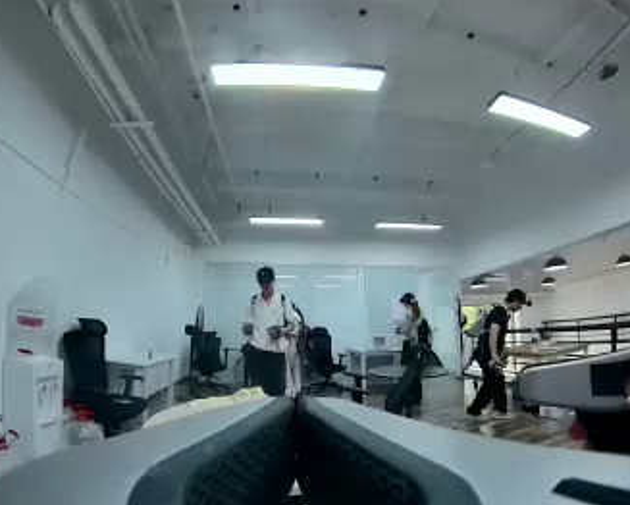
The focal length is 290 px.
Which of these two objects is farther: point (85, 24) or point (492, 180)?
point (492, 180)

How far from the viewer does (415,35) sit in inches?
98.43

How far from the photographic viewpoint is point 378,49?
2.673 meters

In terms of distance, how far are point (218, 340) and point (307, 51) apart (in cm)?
463.7

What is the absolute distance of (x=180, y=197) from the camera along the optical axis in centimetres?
370.7

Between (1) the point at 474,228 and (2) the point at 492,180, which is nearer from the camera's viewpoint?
(2) the point at 492,180

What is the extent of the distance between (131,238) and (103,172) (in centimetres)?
95.7

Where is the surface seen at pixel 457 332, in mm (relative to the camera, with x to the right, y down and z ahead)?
(2807, 1563, 5357)

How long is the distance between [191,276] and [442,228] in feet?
17.521

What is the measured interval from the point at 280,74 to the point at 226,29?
1025mm

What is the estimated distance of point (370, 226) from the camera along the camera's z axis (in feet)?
19.666

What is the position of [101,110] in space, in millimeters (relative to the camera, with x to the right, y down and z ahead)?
(-2160, -1460, 2365)

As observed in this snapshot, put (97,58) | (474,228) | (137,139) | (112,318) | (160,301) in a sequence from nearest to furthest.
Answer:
1. (97,58)
2. (137,139)
3. (112,318)
4. (160,301)
5. (474,228)

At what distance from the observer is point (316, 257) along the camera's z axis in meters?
5.745

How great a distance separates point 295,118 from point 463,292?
4.570m

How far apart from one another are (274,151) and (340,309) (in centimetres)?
307.6

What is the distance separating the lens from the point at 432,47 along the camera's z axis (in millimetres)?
2618

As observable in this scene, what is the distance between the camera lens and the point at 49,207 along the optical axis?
178.9 cm

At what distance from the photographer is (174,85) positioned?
9.827 feet

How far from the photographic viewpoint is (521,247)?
4591 millimetres

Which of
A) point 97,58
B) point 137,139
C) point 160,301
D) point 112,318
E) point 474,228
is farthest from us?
point 474,228

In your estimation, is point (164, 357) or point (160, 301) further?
point (160, 301)

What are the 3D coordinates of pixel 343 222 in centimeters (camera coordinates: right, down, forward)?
(60.1, -62.0, 600.1)
